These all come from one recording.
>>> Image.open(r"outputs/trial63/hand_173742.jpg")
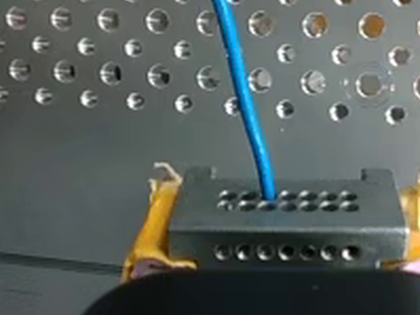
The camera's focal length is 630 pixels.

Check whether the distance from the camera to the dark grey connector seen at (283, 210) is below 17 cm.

Yes.

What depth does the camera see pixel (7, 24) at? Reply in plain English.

The depth of pixel (7, 24) is 26.4 cm.

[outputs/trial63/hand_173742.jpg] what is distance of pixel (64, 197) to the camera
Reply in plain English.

Pixel (64, 197) sits 27.0 cm from the camera.

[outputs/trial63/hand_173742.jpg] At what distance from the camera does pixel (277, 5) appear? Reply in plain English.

The camera depth at pixel (277, 5) is 22.6 cm.

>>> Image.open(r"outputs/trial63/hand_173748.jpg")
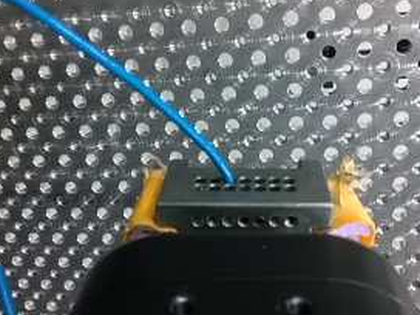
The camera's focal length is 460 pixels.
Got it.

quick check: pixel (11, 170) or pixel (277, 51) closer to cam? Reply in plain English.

Between pixel (11, 170) and pixel (277, 51), the lens is nearest to pixel (277, 51).

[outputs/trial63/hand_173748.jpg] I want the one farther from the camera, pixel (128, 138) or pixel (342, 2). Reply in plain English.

Seen from the camera, of pixel (128, 138) and pixel (342, 2) the further one is pixel (128, 138).

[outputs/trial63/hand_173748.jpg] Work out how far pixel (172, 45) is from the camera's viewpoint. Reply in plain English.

The camera is separated from pixel (172, 45) by 28.4 cm.

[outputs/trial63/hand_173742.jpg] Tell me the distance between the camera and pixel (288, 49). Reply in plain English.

Seen from the camera, pixel (288, 49) lies at a depth of 23.0 cm.

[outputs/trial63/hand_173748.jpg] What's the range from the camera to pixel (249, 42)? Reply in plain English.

The depth of pixel (249, 42) is 27.1 cm.

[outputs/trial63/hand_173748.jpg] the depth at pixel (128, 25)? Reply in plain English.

From the lens, pixel (128, 25) is about 28.7 cm away.

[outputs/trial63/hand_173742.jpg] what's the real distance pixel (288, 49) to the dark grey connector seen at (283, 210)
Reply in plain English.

The 3D distance between pixel (288, 49) and the dark grey connector seen at (283, 210) comes to 12.4 cm.

